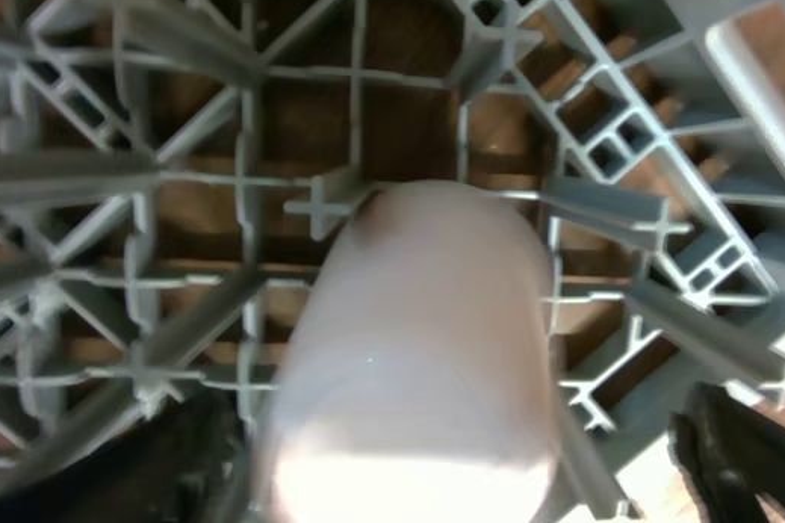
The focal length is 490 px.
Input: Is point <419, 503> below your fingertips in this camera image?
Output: Yes.
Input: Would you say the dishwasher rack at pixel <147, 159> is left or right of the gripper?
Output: Left.
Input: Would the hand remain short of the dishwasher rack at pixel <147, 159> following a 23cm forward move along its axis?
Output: No.
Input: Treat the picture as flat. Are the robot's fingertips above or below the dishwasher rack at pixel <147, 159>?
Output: Below.
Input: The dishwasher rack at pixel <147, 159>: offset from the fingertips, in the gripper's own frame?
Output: Left: 10.3cm, up: 2.9cm and forward: 9.3cm.
